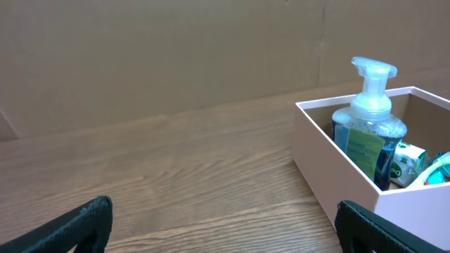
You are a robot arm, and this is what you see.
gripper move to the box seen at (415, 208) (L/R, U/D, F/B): 6 inches right / 3 inches down / 3 inches forward
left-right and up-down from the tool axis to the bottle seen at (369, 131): 7 inches right / 2 inches down
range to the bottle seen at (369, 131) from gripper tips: 9 inches
